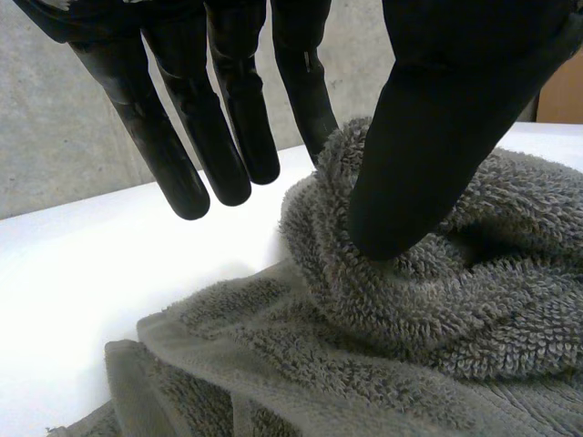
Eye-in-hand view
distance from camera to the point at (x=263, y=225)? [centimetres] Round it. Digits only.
35
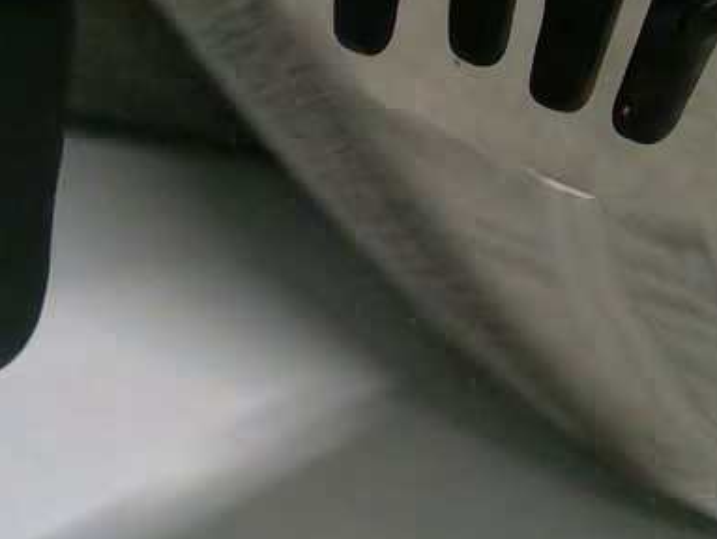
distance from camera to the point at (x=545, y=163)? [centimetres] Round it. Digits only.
63
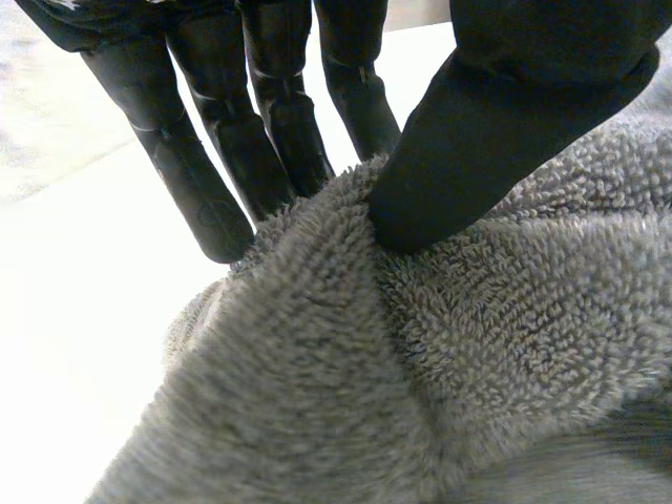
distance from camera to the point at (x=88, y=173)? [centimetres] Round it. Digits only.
57
